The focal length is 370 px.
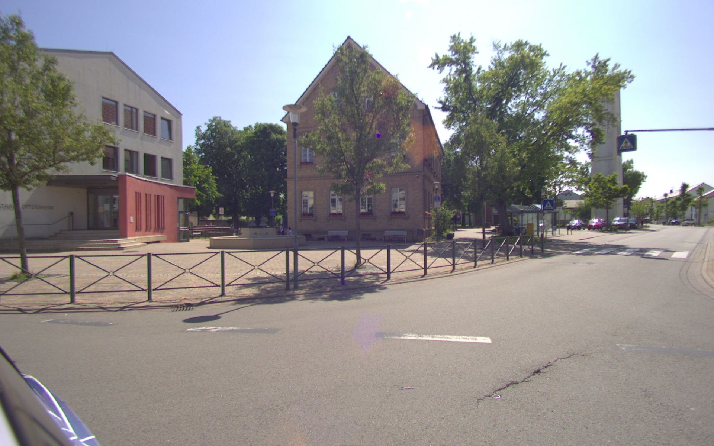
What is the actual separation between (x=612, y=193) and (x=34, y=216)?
59.3 metres

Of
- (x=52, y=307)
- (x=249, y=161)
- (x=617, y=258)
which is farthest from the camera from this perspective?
(x=249, y=161)

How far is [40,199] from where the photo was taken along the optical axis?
2219 cm

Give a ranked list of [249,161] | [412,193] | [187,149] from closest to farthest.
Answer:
[412,193] → [187,149] → [249,161]

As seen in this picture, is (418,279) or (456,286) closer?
(456,286)

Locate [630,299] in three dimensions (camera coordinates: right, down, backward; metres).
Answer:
(5.56, 1.50, -7.41)

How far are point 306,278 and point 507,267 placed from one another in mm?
7612

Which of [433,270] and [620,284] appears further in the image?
[433,270]

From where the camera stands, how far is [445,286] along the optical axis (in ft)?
31.8

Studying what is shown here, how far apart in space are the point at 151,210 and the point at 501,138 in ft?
77.2

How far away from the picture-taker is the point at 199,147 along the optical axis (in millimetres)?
47969

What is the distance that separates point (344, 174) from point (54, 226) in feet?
66.2

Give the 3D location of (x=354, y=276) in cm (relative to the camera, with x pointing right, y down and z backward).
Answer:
(8, 145, -1011)

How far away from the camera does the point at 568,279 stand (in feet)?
33.6

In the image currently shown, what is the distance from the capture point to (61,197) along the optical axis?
2333 centimetres

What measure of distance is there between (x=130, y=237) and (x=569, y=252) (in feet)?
83.3

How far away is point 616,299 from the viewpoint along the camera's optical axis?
24.8ft

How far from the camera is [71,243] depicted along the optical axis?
20.5m

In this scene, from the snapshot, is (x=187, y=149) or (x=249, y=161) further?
(x=249, y=161)

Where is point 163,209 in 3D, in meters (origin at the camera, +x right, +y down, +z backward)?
(-14.15, -0.87, -27.99)

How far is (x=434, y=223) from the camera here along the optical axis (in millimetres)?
32825

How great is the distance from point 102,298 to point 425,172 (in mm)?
25698

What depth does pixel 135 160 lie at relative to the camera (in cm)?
2907
